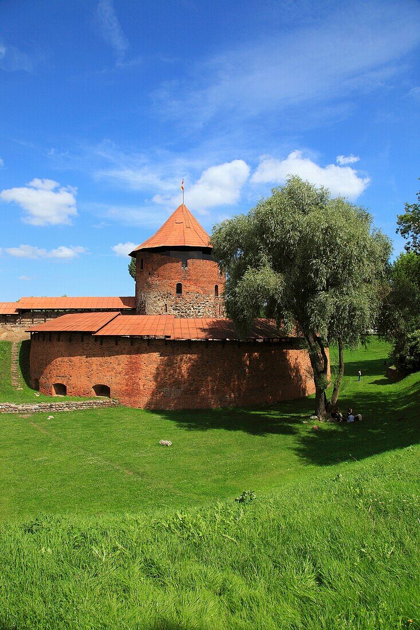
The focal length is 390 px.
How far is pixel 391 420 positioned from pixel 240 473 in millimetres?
8476

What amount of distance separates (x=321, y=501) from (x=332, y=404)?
1199 cm

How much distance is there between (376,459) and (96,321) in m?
16.2

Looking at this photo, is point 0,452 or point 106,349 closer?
point 0,452

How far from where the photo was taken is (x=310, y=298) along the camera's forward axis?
14461 mm

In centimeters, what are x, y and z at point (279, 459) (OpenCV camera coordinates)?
(216, 446, 1215)

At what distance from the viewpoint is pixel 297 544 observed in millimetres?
4688

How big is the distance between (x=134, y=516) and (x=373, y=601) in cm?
365

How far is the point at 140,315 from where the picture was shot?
22.8 meters

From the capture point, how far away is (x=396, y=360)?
2505cm

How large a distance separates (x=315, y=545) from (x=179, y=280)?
851 inches

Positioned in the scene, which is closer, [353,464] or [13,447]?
[353,464]

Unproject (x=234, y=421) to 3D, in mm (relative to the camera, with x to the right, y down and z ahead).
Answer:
(1068, 4631, 17016)

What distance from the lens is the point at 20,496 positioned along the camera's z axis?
8.95 meters

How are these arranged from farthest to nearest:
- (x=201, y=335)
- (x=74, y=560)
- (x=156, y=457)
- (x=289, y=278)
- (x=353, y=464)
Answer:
(x=201, y=335), (x=289, y=278), (x=156, y=457), (x=353, y=464), (x=74, y=560)

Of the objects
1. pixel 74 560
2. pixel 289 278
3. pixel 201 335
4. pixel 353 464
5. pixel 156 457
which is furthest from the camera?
pixel 201 335

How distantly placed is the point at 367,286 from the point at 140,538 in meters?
12.9

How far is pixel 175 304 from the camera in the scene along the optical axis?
2528cm

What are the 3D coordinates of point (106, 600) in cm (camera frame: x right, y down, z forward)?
(-99, 274, 376)

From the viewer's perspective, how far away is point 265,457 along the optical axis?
1237cm

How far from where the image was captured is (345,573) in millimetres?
4039

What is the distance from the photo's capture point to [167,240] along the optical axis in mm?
25609

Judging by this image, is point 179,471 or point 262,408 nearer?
point 179,471
